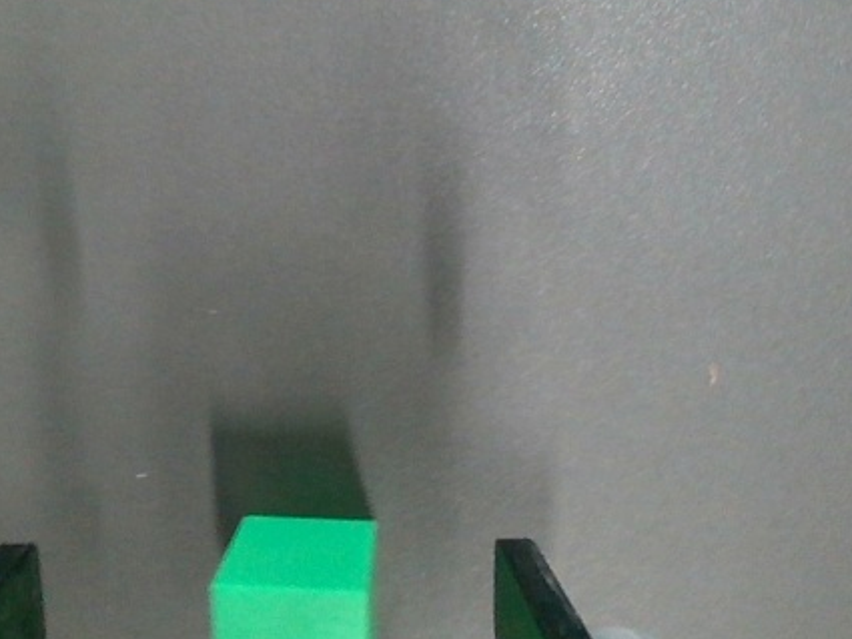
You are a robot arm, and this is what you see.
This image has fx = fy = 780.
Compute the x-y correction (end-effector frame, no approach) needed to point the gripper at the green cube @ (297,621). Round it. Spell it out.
right: one centimetre / down: one centimetre
